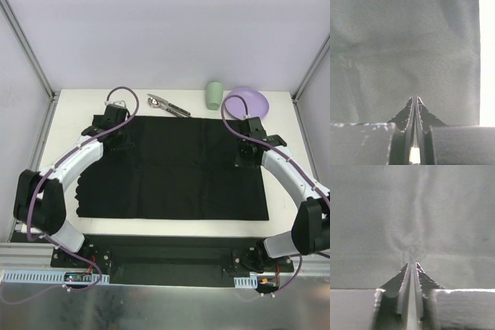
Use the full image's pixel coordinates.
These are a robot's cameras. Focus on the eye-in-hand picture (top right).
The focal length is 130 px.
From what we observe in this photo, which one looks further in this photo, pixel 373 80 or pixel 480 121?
pixel 480 121

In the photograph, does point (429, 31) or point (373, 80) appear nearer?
point (429, 31)

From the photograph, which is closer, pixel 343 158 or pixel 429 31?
pixel 343 158

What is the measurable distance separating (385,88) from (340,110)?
0.353ft

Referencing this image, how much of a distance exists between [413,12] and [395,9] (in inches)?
1.10

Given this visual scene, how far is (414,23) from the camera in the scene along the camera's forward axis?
0.21m

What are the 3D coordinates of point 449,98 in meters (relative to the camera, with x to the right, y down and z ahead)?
(0.070, 0.030, 0.253)

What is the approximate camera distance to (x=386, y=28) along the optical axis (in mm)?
213

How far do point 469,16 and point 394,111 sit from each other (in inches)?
8.30

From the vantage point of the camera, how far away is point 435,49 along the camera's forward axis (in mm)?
222

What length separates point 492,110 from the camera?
0.26 metres

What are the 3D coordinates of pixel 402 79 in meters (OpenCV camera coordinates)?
(-0.018, -0.005, 0.243)

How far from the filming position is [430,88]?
24.7 centimetres

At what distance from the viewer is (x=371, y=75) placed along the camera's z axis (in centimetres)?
24.2

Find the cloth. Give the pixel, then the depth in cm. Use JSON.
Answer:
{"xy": [391, 44], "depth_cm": 22.2}

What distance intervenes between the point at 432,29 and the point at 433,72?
70 mm

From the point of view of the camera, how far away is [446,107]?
10.22 inches

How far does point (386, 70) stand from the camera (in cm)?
23.8
